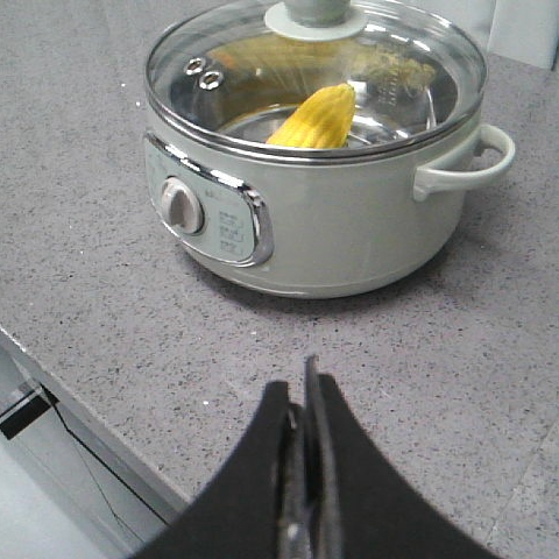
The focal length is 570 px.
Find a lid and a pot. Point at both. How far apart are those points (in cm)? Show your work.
Lid: at (404, 75), depth ≈ 44.9 cm
Pot: at (290, 221), depth ≈ 35.2 cm
Difference across the image ≈ 15.1 cm
Depth difference = 44.9 − 35.2 = 9.7 cm
Total distance = √(difference across the image² + depth difference²) = √(15.1² + 9.7²) = 17.9 cm
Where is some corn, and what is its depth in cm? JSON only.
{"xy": [319, 125], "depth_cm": 43.7}
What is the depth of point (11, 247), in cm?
47.4
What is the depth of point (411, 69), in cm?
44.4
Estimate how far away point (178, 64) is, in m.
0.430
